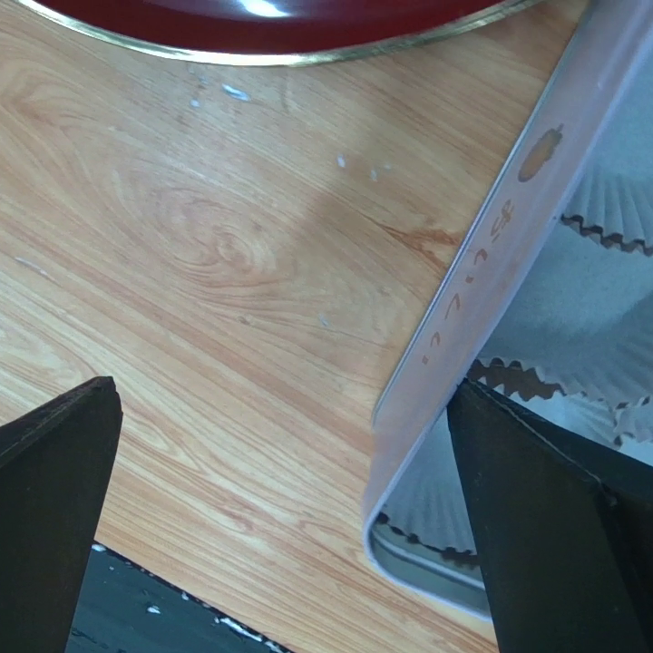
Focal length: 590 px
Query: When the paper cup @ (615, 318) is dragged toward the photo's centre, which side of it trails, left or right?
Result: right
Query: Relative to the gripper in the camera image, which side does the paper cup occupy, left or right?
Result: right
